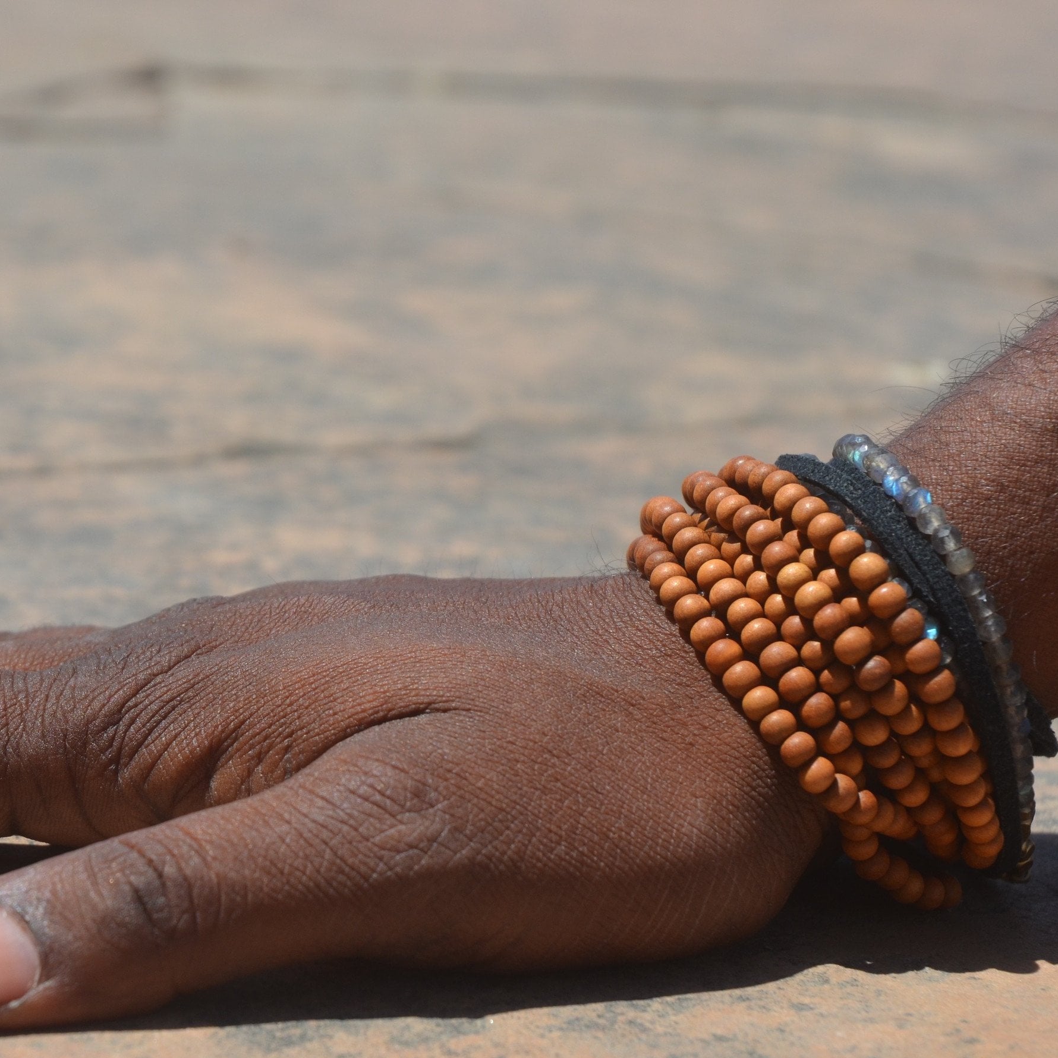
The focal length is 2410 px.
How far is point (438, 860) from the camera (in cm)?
32.8
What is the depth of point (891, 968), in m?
0.35
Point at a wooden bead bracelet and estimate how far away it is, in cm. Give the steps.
Position in the image: (825, 668)
Endpoints: (690, 475), (982, 869)
Span in pixels = sqrt((982 - 690)**2 + (869 - 475)**2) = 490 px
Real span ~ 7.0 cm
Distance from the camera = focal length * real span / span in pixels = 2410 * 7.0 / 490 = 34.4 cm
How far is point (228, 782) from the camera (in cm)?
34.7
